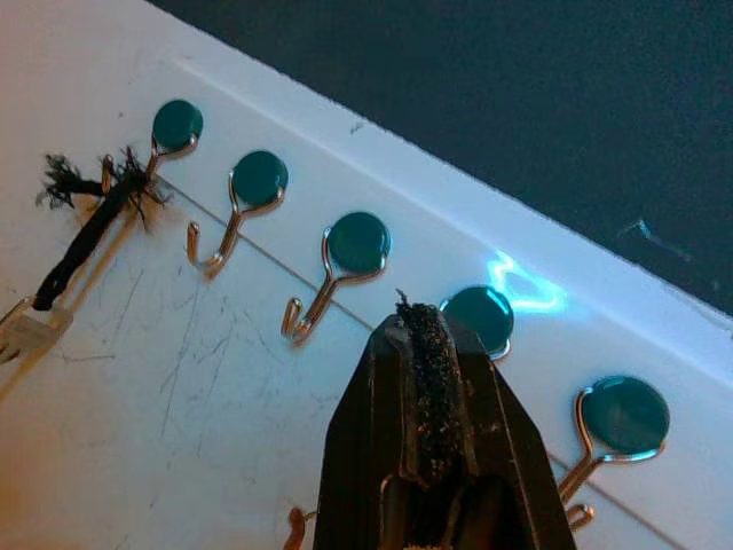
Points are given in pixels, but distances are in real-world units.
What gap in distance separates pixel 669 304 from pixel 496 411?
69mm

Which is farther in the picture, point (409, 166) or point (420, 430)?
point (409, 166)

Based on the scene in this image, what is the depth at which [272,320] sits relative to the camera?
5.74 inches

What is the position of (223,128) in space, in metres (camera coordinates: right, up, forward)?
(-0.054, 0.046, 0.163)

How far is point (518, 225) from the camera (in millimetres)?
130

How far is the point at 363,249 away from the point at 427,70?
6.3 cm

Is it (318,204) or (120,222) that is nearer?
(318,204)

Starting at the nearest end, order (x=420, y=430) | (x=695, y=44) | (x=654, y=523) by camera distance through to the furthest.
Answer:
(x=420, y=430) → (x=654, y=523) → (x=695, y=44)

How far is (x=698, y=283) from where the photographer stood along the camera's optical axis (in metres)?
0.118

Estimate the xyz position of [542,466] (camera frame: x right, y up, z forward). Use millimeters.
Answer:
(25, -32, 69)

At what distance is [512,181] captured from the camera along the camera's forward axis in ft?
0.444

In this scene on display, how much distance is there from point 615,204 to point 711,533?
82mm

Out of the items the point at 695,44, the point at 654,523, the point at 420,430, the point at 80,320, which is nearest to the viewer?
the point at 420,430

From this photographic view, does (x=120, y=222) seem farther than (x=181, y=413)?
Yes

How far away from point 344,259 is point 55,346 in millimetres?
120

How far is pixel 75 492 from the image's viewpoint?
15.5 cm

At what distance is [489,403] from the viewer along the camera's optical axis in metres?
0.076

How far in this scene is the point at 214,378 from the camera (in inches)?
5.82

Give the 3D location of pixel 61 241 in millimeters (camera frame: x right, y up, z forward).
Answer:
(-124, 6, 177)

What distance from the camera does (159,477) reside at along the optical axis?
0.147 meters

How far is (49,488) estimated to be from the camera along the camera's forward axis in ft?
0.519

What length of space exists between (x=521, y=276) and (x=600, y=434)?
0.144 feet

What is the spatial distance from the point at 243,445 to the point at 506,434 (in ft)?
0.321
